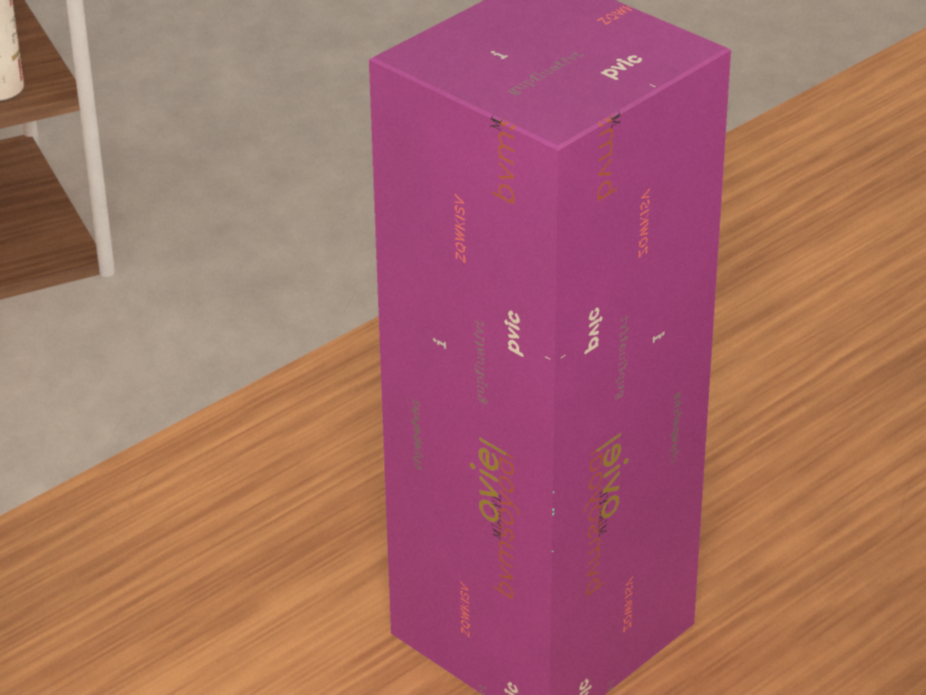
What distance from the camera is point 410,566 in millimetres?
718

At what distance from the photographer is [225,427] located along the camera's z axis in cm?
83.0

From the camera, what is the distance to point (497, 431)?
2.151ft

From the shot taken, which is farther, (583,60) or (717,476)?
(717,476)

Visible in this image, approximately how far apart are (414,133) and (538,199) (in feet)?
0.14

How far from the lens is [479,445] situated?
0.67 meters

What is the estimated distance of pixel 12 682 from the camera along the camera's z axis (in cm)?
72.9

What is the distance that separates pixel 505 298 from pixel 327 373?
0.24 m

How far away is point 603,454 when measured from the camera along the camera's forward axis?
66.2cm

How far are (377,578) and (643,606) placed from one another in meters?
0.10

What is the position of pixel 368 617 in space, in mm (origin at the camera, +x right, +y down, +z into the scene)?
(-30, 85, 751)

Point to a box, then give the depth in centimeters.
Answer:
[546, 335], 62.1 centimeters

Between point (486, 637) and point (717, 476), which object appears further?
point (717, 476)

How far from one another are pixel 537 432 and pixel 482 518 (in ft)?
0.15

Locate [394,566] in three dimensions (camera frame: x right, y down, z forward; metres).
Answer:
(-0.021, 0.067, 0.725)

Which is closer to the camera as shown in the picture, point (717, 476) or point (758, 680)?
point (758, 680)

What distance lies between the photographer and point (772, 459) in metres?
0.81

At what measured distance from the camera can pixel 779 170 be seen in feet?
3.15
